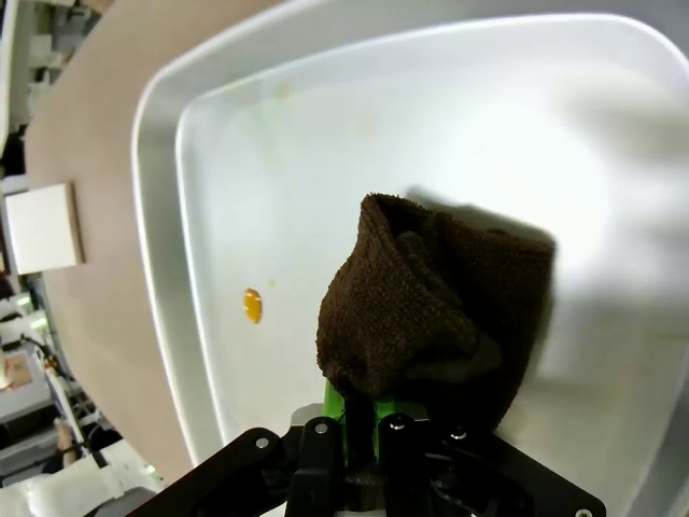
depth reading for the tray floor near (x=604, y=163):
9.7 cm
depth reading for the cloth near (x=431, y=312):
10.4 cm
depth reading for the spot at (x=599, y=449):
11.3 cm
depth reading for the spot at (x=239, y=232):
20.7 cm
